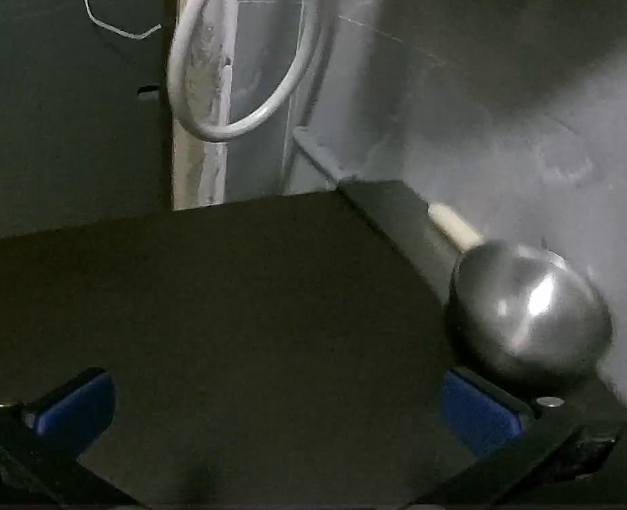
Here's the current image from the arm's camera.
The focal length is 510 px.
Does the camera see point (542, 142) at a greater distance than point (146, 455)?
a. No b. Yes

b.

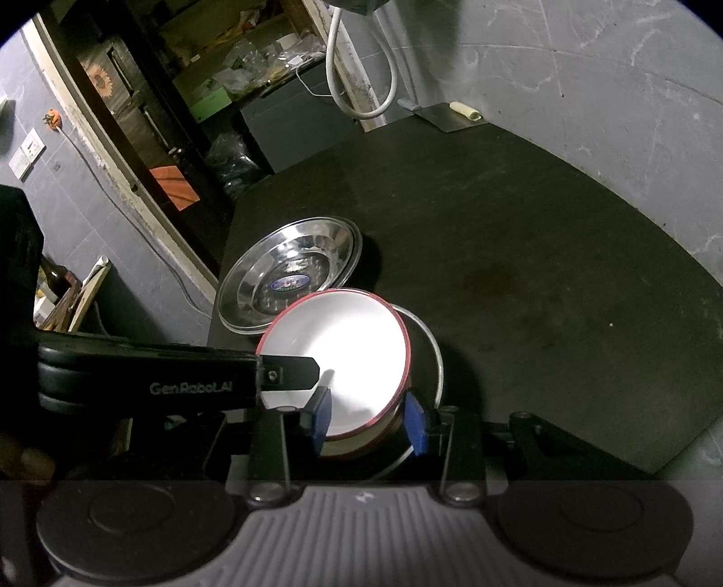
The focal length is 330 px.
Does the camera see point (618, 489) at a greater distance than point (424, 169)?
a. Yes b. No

b.

